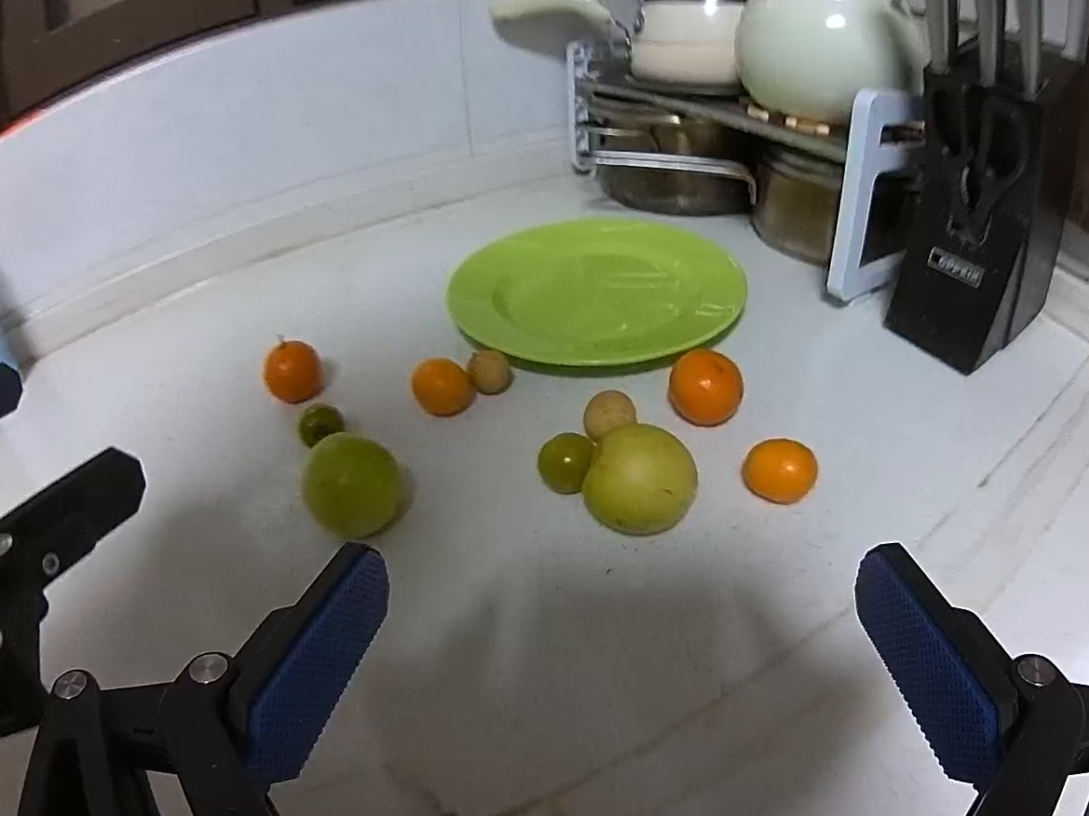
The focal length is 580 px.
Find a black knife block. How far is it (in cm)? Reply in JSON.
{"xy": [973, 283], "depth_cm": 32.9}
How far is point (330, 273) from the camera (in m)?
0.49
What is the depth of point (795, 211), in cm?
46.5
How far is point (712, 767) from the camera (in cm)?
17.1
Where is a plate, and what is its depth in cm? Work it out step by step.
Position in the image: (591, 292)
Opposite edges: (447, 292), (745, 292)
Span in pixels = 745 - 447 = 298 px
Physical span: about 21.7 cm
Depth = focal length * physical span / span in pixels = 580 * 21.7 / 298 = 42.2 cm
